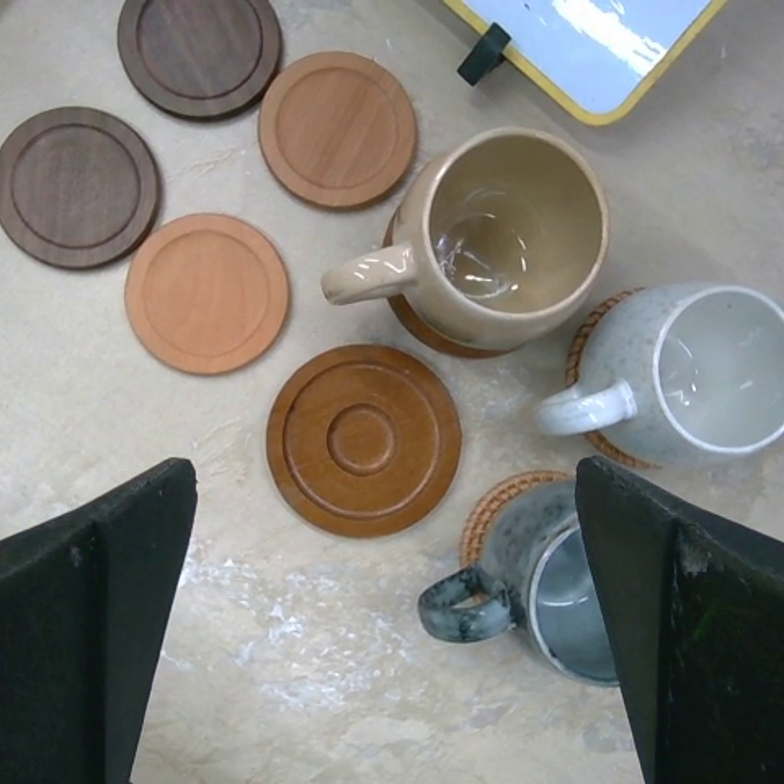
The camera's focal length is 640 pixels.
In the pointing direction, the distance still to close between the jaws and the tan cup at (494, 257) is 0.212 meters.
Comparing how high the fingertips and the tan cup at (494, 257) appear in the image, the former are lower.
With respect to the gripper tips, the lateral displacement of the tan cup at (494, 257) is 0.061 meters right.
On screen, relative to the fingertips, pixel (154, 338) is higher.
